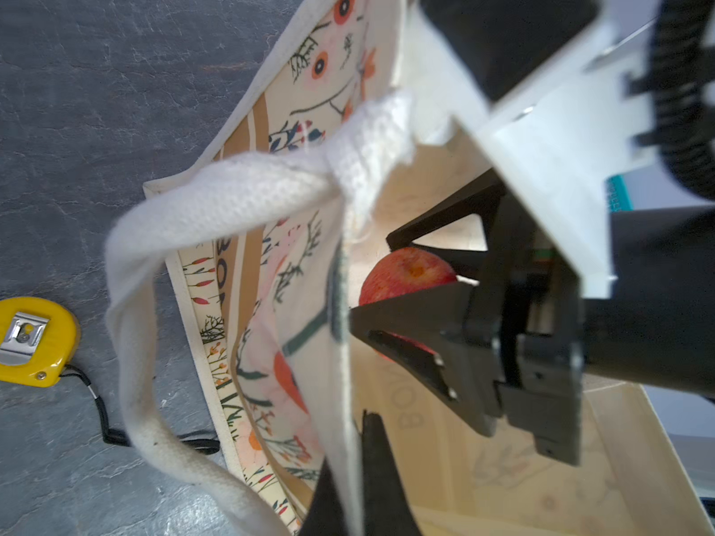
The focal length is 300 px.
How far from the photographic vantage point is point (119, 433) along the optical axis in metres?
0.241

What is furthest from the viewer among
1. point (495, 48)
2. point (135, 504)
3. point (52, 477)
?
point (135, 504)

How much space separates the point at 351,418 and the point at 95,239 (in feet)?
0.968

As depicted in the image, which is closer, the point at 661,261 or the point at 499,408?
the point at 661,261

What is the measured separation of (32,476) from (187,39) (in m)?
0.397

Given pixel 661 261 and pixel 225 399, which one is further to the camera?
pixel 225 399

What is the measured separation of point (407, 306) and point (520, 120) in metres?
0.066

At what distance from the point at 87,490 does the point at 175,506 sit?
0.216 feet

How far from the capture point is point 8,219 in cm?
23.0

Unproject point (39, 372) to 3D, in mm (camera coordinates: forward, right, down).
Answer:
(210, -227, 69)

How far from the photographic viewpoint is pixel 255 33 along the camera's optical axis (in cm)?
37.2

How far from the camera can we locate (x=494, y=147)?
7.0cm

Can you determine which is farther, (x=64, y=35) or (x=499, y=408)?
(x=64, y=35)

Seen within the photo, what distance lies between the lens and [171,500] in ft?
0.824

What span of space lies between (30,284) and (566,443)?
1.155 feet

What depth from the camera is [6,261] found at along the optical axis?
226 millimetres

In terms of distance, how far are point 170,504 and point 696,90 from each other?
1.211 feet

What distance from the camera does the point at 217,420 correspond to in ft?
0.907

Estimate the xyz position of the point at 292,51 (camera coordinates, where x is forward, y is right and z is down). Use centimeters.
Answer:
(14.0, -3.1, -9.6)

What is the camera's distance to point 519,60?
61 millimetres

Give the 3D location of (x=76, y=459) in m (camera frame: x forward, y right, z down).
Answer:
(0.227, -0.215, 0.137)

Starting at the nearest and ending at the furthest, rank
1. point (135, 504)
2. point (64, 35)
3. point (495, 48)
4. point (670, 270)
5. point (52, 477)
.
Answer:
point (495, 48) < point (670, 270) < point (52, 477) < point (135, 504) < point (64, 35)

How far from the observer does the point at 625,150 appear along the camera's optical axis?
3.05 inches
